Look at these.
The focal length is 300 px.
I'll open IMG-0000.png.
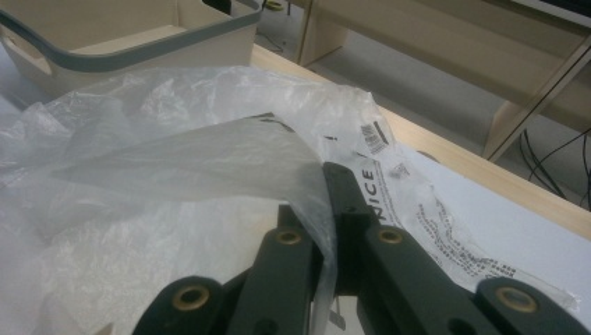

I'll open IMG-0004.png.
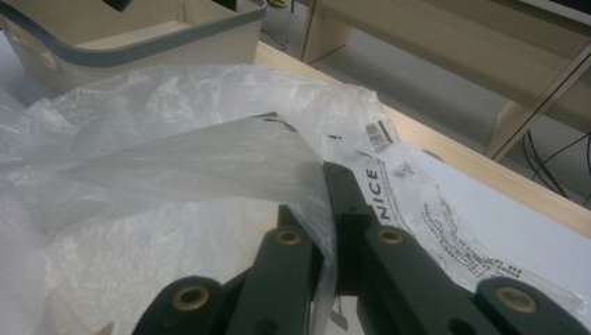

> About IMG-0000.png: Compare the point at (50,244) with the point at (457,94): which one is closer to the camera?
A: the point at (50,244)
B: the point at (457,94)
A
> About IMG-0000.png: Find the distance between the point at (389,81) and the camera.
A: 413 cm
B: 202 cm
B
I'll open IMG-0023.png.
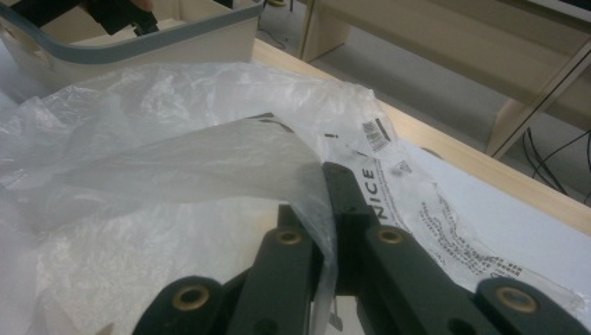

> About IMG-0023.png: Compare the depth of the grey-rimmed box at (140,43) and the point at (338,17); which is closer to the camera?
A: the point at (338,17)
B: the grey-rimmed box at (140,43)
B
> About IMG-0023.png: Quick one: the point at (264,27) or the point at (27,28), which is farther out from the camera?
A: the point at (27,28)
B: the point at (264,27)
B
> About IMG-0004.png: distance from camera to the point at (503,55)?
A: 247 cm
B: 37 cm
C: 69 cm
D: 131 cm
D
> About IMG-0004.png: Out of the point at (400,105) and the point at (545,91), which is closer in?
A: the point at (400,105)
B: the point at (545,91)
B
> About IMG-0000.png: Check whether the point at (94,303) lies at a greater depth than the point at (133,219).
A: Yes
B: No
B
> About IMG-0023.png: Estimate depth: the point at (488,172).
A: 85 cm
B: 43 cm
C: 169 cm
B
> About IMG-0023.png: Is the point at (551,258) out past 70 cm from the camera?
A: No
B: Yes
A
